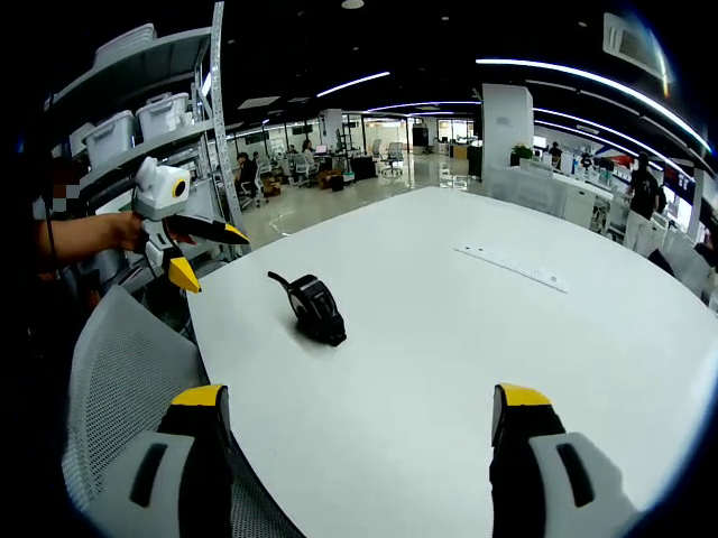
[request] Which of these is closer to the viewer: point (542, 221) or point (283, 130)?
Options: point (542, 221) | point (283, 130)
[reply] point (542, 221)
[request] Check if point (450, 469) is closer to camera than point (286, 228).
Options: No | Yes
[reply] Yes
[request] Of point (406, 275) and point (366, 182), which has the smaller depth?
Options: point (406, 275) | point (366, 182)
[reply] point (406, 275)
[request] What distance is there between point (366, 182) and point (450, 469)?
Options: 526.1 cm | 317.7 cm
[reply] 526.1 cm
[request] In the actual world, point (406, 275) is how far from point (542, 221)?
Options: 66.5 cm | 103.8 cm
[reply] 66.5 cm
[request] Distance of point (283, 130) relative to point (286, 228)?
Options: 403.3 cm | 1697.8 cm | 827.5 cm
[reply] 403.3 cm
